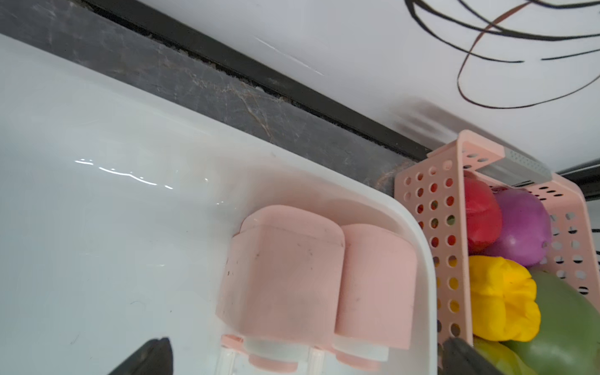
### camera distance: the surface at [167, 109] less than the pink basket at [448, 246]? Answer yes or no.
Yes.

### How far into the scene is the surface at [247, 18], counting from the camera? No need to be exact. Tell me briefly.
Roughly 247 millimetres from the viewpoint.

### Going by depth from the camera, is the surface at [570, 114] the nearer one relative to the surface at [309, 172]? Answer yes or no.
No.

